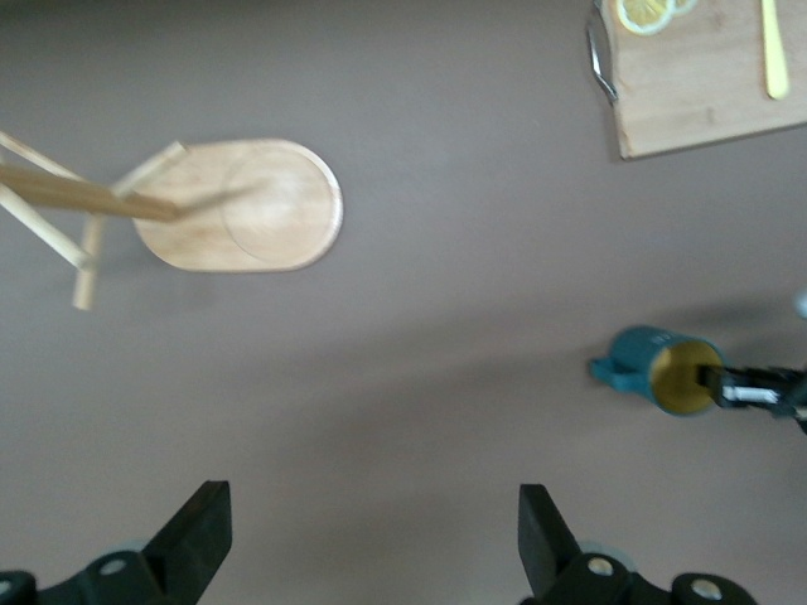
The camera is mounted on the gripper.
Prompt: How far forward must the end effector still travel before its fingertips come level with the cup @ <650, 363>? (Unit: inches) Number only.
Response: 12.3

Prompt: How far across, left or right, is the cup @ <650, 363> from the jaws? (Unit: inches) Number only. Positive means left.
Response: -9.7

